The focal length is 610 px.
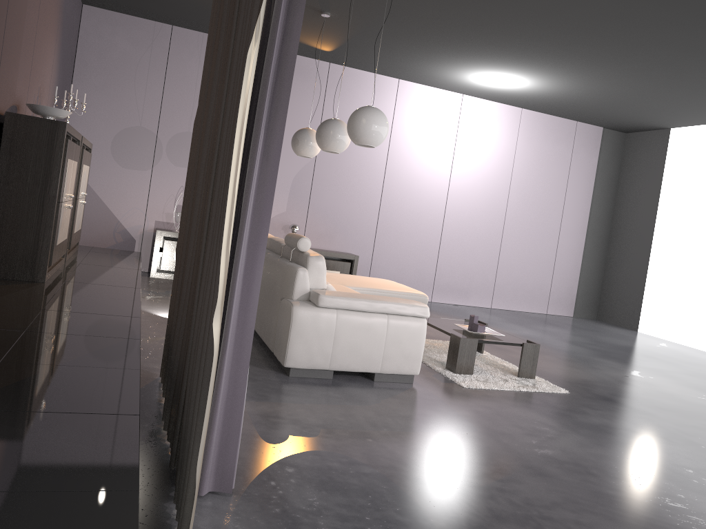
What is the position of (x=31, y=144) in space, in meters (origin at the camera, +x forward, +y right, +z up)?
(3.97, -2.09, 0.59)

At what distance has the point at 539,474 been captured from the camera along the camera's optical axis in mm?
2772

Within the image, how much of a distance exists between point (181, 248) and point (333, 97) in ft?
17.3

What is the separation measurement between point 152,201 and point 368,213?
9.20 ft

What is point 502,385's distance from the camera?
4.31 meters

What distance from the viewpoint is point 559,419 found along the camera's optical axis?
373 cm

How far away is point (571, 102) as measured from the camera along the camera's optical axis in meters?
8.19

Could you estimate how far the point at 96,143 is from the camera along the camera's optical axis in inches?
282

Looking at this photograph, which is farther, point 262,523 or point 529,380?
point 529,380

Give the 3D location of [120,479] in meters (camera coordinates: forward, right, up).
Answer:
(1.52, -0.58, -0.61)

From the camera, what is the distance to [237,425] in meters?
2.12

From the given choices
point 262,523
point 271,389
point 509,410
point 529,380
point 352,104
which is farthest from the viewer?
point 352,104

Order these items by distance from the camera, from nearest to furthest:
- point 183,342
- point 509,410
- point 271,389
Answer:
point 183,342 → point 271,389 → point 509,410

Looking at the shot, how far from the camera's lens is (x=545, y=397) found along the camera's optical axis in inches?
166

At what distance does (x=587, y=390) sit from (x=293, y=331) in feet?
7.83

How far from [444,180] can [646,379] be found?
407 centimetres

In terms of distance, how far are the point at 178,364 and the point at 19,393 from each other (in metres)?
0.62

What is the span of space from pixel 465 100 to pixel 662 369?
4.44 m

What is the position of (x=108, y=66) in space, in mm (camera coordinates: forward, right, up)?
(7147, -2860, 1967)

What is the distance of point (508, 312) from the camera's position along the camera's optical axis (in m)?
8.93

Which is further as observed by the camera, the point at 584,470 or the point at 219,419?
the point at 584,470

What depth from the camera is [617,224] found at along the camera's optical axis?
31.5 feet

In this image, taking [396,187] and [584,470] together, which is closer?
[584,470]
